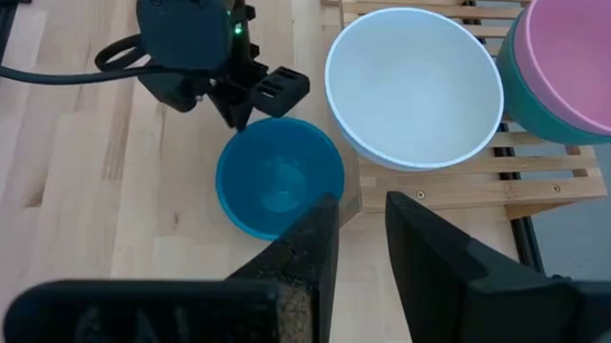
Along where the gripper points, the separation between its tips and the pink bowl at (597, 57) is 26.3 centimeters.
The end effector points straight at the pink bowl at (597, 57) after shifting 25.3 centimeters right and 1.2 centimeters up.
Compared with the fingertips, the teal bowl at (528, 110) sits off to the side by 16.4 centimeters right.
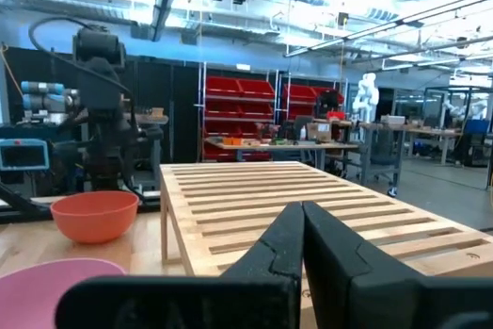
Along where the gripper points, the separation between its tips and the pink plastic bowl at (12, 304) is 15.6 centimeters.
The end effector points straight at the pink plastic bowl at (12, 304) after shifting 29.3 centimeters left and 20.5 centimeters down.
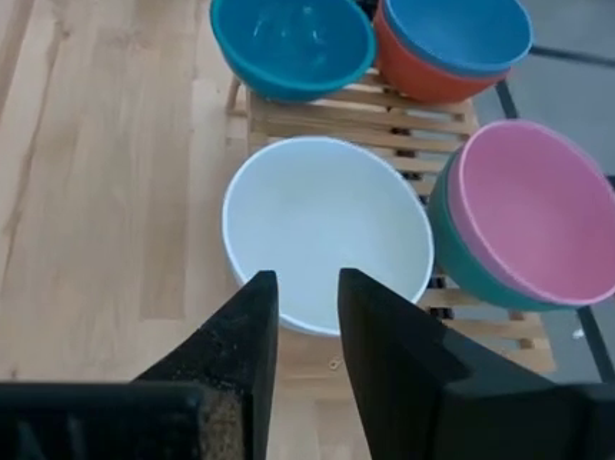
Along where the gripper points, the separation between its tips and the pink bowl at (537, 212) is 27.0 centimeters.
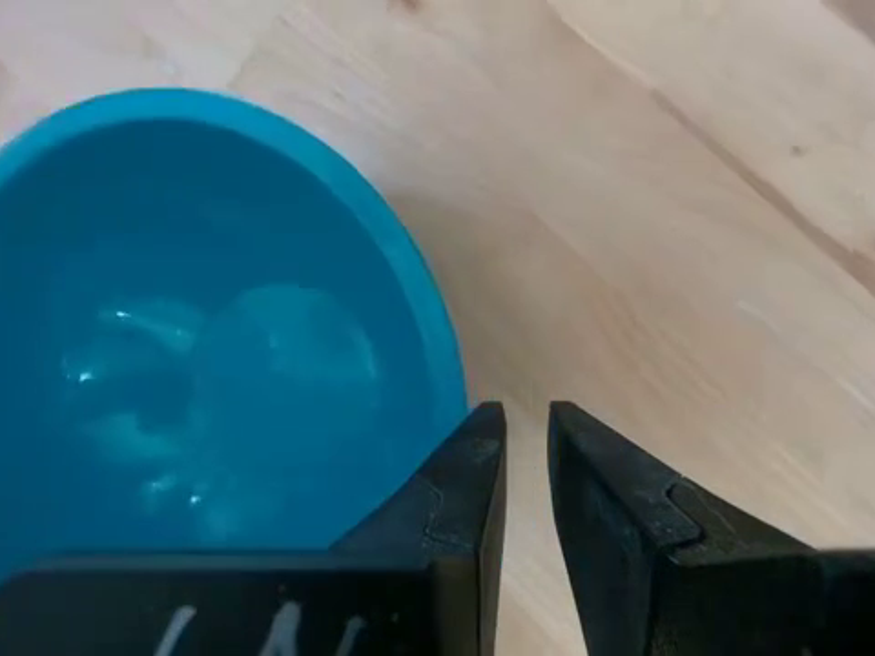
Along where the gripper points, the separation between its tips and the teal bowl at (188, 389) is 6.2 centimeters.
